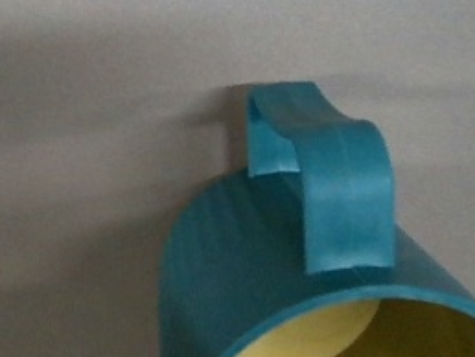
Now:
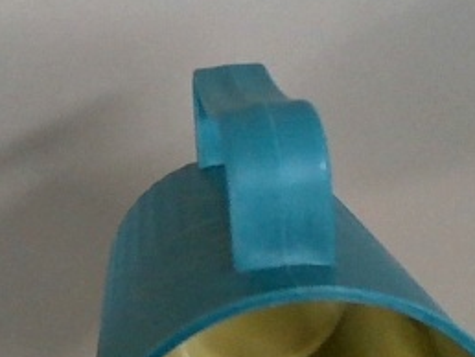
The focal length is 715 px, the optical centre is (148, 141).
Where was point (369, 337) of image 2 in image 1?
moved
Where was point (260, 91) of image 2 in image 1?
moved
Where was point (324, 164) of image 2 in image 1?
moved
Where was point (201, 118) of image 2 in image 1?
moved
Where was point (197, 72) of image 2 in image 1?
moved
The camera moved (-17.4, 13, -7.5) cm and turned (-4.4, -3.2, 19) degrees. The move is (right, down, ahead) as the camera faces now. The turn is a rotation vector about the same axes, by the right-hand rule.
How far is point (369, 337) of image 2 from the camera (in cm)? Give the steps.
Match in image 1: it moved, so can't triangulate
Depth by eye ≈ 18.6 cm
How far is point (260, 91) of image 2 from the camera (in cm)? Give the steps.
Match in image 1: it moved, so can't triangulate
Depth by eye ≈ 15.3 cm
